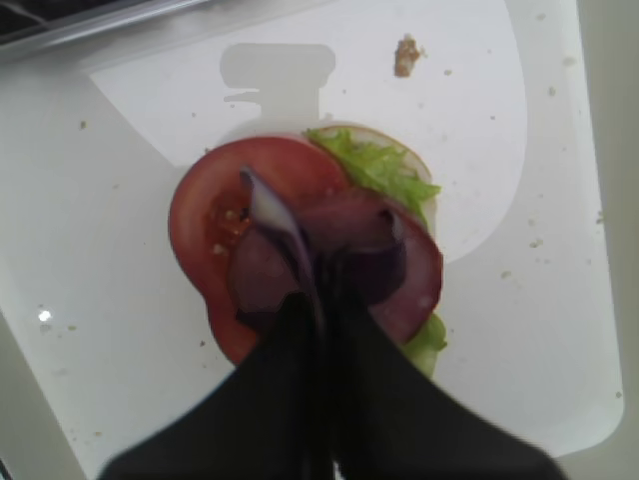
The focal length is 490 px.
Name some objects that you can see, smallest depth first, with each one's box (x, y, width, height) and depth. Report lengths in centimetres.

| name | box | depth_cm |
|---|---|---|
| green lettuce leaf | [307, 128, 133, 97] | 15.4 |
| red tomato slice | [169, 137, 179, 227] | 15.4 |
| green lettuce leaf | [401, 313, 46, 65] | 16.3 |
| brown crumb | [394, 34, 27, 44] | 17.2 |

